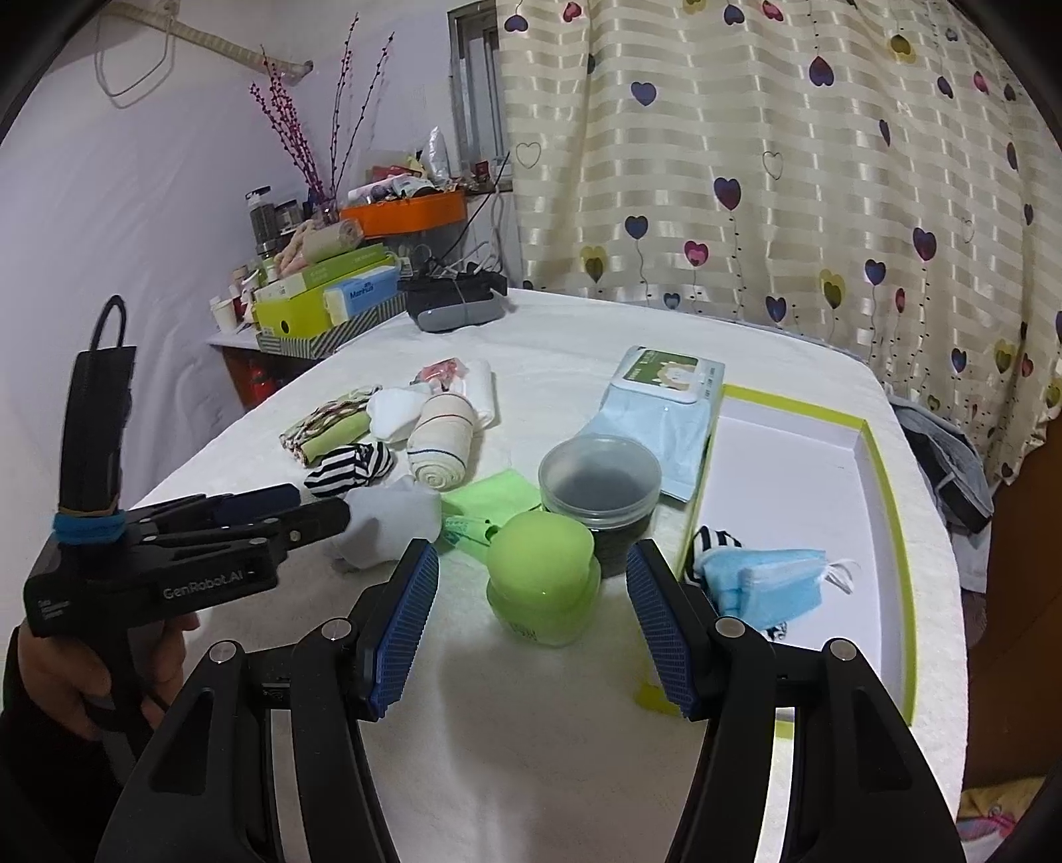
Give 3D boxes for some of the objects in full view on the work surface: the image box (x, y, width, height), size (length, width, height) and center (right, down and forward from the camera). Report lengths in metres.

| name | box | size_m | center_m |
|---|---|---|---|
| green jar | [487, 510, 114, 136] | [0.051, 0.050, 0.058] | [0.008, 0.081, 0.195] |

